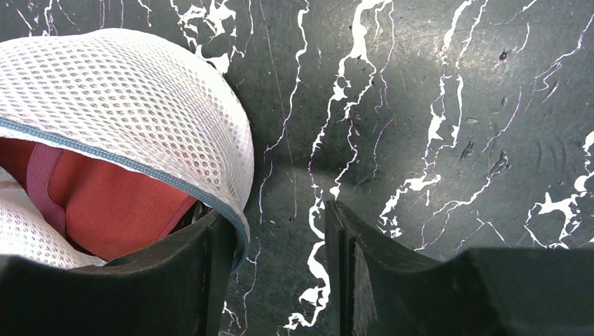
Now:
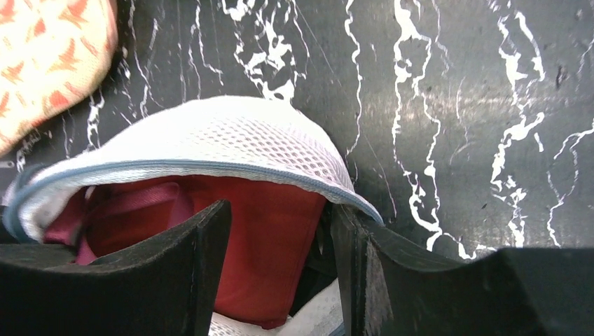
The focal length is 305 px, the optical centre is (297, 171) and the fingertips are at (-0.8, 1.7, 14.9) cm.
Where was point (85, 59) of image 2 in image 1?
out of view
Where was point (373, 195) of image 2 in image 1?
[281, 195]
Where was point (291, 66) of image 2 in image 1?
[231, 36]
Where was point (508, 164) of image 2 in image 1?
[398, 206]
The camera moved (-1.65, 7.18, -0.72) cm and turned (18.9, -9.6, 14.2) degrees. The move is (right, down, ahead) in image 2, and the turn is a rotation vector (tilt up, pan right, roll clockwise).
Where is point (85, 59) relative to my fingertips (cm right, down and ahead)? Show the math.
Same point in image 1: out of view, so can't triangulate
Estimated depth ≈ 28.3 cm
Right of the camera ≈ -20.0 cm
Down from the camera ≈ -10.5 cm
From the fingertips = (right, down, depth) - fingertips = (-20.0, -10.5, 28.3) - (-0.8, 1.7, 14.9) = (-19.2, -12.2, 13.4) cm
Between the fingers? no
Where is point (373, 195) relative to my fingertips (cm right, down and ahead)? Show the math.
Same point in image 1: (281, 195)
Lens distortion: small
With the camera's turn undone = (281, 195) rotated by (-18.9, 9.6, -14.2) degrees = (353, 300)
Shift in y = 300 - 195 = 105 px
Pixels from centre = 300 - 171 = 129 px
Depth = (focal length · move down - pixels from centre · move ahead) / shift = (305 · 7.18 - 129 · (-0.72)) / 105 = (2189.9 - (-92.88)) / 105 = 2282.78 / 105 = 21.7 cm
Right of the camera = (x - centre x) · depth / focal length = (373 - 297) · 21.7 / 305 = 5.4 cm
Down from the camera = (y - centre y) · depth / focal length = (195 - 171) · 21.7 / 305 = 1.7 cm
From the fingertips = (right, down, depth) - fingertips = (5.4, 1.7, 21.7) - (-0.8, 1.7, 14.9) = (6.2, 0.0, 6.8) cm
Between the fingers? no
